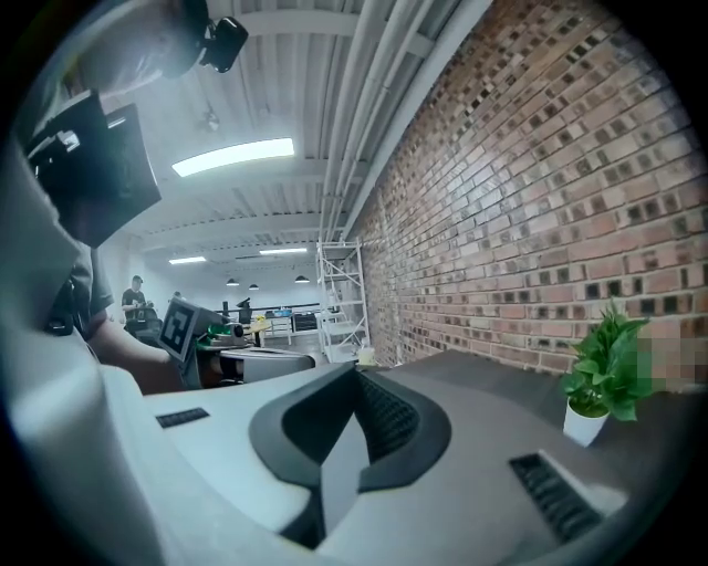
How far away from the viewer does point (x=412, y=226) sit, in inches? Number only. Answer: 47
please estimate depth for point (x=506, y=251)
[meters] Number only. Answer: 0.54
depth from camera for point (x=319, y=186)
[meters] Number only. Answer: 2.57
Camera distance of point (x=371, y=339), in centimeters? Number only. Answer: 239
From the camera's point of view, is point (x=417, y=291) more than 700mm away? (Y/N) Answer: Y
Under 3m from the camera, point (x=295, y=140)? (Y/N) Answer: Y
